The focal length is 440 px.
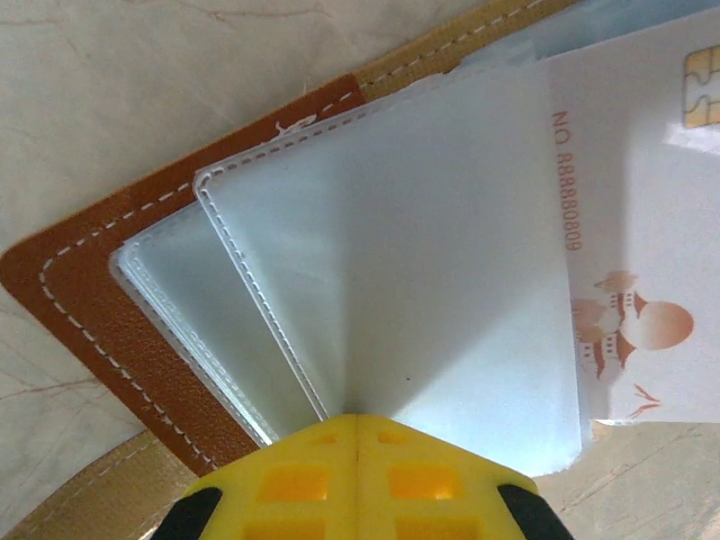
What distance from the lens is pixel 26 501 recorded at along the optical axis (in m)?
0.084

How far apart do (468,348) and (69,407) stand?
7.5 centimetres

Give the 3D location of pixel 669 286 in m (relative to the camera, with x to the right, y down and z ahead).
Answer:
(0.063, 0.003, 0.088)

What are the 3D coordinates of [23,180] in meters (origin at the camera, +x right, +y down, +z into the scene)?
(-0.047, -0.013, 0.063)

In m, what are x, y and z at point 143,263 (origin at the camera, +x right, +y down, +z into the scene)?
(-0.033, -0.001, 0.069)

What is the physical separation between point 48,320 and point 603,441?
0.467 feet

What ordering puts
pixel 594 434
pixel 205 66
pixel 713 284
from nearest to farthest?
pixel 205 66
pixel 713 284
pixel 594 434

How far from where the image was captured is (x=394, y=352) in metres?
0.084

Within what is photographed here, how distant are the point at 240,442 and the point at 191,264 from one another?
0.127 feet

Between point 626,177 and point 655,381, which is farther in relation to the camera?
point 655,381

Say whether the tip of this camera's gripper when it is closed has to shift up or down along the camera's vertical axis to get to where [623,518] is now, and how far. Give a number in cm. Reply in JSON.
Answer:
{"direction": "down", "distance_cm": 5.0}

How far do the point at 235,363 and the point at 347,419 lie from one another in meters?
0.024

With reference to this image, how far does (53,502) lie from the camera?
8.5 cm

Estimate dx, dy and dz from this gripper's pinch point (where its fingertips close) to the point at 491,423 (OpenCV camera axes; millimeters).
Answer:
(29, -2, 4)

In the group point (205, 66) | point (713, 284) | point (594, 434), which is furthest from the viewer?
point (594, 434)

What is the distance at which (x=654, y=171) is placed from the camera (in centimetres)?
7.6

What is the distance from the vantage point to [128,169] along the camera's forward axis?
6.6cm

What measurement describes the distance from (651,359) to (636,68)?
0.062m

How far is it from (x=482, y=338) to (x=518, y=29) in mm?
54

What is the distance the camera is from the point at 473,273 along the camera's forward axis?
7.9cm

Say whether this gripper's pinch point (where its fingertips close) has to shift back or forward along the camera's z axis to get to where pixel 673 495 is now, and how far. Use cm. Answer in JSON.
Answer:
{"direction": "forward", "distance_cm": 6.1}

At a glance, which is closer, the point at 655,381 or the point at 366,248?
the point at 366,248

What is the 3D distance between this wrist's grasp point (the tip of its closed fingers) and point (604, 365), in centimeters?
5.7

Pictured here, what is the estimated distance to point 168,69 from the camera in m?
0.062

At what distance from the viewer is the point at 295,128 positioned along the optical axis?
0.067 m

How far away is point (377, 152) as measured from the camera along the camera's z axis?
0.067 metres
